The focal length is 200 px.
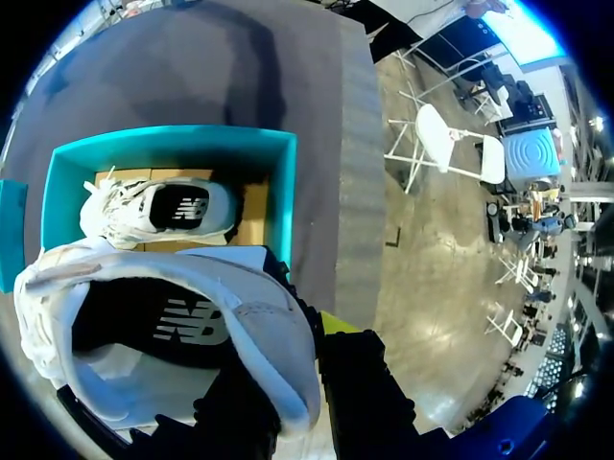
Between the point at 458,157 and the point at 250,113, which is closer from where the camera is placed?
the point at 250,113

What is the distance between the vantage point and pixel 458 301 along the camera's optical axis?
174.3cm

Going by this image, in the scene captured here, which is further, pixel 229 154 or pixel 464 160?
pixel 464 160

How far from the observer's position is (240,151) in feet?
0.734

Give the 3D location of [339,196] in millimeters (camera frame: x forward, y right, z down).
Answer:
(364, 62, -70)

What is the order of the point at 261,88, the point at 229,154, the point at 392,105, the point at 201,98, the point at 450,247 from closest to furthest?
1. the point at 229,154
2. the point at 201,98
3. the point at 261,88
4. the point at 392,105
5. the point at 450,247

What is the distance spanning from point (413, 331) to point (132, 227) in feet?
6.567

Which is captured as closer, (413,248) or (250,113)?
(250,113)

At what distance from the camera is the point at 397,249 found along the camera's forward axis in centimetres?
139.4

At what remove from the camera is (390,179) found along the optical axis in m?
1.351

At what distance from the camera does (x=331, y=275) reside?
364 millimetres

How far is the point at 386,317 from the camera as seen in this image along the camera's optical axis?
1398 millimetres

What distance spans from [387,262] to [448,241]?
2.755 feet

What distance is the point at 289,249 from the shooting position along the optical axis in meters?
0.194

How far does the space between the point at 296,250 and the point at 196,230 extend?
0.594 ft

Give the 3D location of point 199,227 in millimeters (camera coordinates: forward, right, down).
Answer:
(194, -112, -8)

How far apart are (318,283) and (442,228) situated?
5.724 feet

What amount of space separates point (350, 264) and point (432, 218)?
1535 mm

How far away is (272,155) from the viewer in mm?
239

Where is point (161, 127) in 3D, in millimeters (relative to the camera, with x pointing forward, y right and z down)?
(148, -148, -111)

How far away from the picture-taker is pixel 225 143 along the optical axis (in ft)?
0.646

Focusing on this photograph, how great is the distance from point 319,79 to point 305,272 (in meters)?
0.406

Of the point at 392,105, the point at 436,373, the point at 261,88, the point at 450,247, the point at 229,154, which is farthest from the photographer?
the point at 436,373
